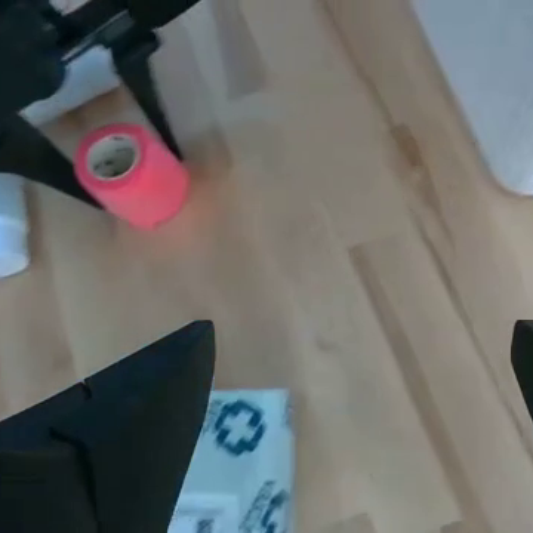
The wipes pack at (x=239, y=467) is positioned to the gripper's left.
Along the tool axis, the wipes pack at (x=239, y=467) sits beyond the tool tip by 6.5 cm.
